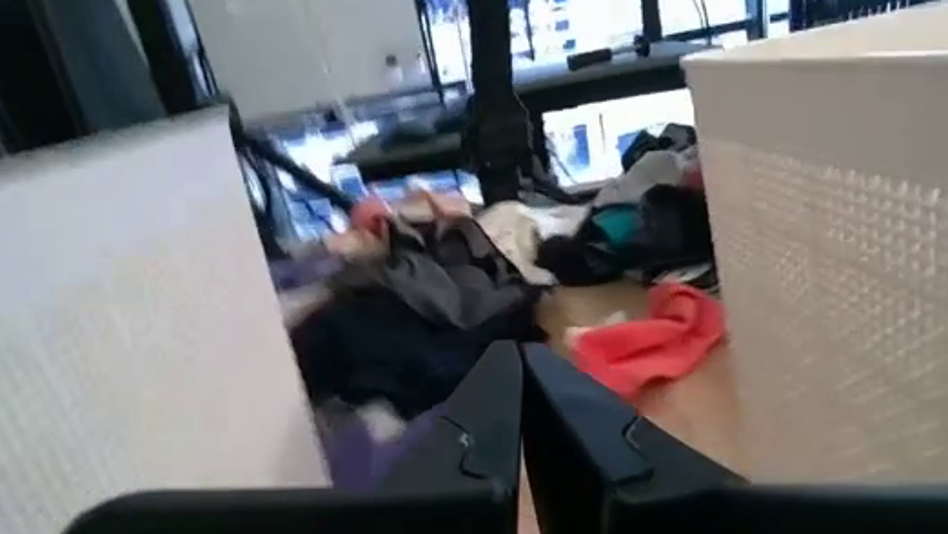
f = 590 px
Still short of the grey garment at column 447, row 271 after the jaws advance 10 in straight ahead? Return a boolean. true
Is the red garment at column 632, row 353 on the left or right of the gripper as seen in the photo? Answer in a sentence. For alignment with the red garment at column 632, row 353, the direction of travel is right.
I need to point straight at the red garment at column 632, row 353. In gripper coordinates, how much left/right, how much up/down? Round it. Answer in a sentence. Move the gripper 10 cm to the right and 16 cm down.
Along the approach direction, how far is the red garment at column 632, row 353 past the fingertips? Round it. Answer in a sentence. The approach-axis offset between the TCP and the red garment at column 632, row 353 is 28 cm.
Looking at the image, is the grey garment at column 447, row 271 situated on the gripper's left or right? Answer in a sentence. In the photo, the grey garment at column 447, row 271 is found to the left of the gripper.
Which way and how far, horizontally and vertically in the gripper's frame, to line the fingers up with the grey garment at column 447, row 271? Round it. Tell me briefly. It's 3 cm to the left and 15 cm down.
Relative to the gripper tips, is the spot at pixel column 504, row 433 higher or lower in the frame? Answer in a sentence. The spot at pixel column 504, row 433 is lower in the frame.
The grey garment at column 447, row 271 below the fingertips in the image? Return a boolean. False.
